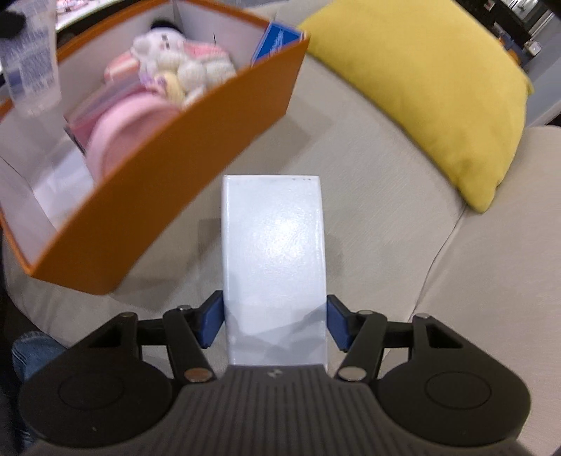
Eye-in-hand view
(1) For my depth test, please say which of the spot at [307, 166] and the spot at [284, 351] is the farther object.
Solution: the spot at [307, 166]
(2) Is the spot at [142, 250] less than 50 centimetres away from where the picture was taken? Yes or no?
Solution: yes
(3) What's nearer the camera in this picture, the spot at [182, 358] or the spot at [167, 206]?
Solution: the spot at [182, 358]
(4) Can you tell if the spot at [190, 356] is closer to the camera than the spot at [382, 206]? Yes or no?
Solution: yes
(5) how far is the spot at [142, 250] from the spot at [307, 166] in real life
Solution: approx. 18.6 centimetres
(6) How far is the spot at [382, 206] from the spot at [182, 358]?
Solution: approx. 25.7 centimetres
